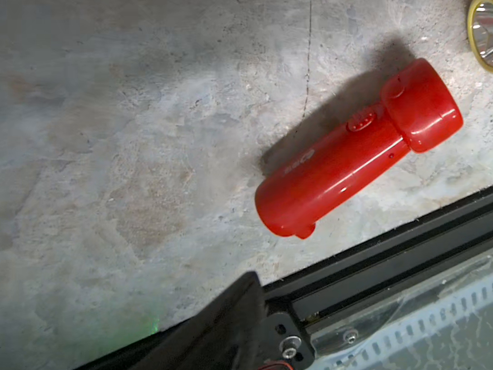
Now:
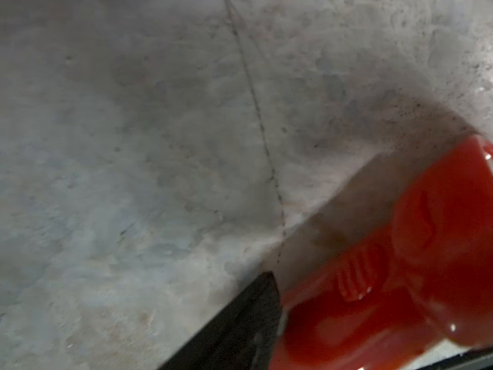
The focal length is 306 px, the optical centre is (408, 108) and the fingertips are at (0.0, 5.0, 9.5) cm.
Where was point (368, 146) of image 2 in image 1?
[364, 63]
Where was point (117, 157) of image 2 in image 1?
[217, 46]
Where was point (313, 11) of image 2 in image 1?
out of view
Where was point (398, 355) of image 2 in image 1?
[378, 164]
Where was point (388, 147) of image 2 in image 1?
[374, 66]
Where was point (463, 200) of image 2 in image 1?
[418, 81]
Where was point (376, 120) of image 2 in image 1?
[371, 48]
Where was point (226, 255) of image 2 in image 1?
[261, 127]
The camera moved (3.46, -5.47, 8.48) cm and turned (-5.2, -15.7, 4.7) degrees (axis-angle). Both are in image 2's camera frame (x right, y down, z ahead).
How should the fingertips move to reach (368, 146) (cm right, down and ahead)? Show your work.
In image 1: (364, 63)
Lens distortion: small
Corrected for the turn = (364, 63) rotated by (5.2, 15.7, -4.7) degrees = (444, 35)
Shift in y = 35 − 146 = -111 px
Pixels from centre = 35 − 108 = -73 px
Depth = (focal length × move down − pixels from centre × move ahead) ÷ shift = (306 × (-5.47) − (-73) × 8.48) ÷ (-111) = (-1673.82 − (-619.04)) ÷ (-111) = -1054.78 ÷ (-111) = 9.5 cm
Right of the camera = (x − centre x) × depth ÷ focal length = (368 − 408) × 9.5 ÷ 306 = -1.2 cm
Down from the camera = (y − centre y) × depth ÷ focal length = (146 − 108) × 9.5 ÷ 306 = 1.2 cm
Offset = (right, down, depth) − fingertips = (-1.2, 1.2, 9.5) − (0.0, 5.0, 9.5) = (-1.2, -3.8, 0.0) cm
Between the fingers? no
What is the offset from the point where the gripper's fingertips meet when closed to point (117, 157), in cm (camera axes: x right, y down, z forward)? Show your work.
In image 1: (217, 46)
Lens distortion: small
Corrected for the turn = (217, 46) rotated by (5.2, 15.7, -4.7) degrees = (311, 37)
Shift in x = 311 − 117 = 194 px
Pixels from centre = 311 − 408 = -97 px
Depth = (focal length × move right − pixels from centre × move ahead) ÷ shift = (306 × 3.46 − (-97) × 8.48) ÷ 194 = (1058.76 − (-822.56)) ÷ 194 = 1881.32 ÷ 194 = 9.7 cm
Right of the camera ≈ -9.2 cm
Down from the camera ≈ 1.4 cm
Offset = (right, down, depth) − fingertips = (-9.2, 1.4, 9.7) − (0.0, 5.0, 9.5) = (-9.2, -3.6, 0.2) cm
Between the fingers? no
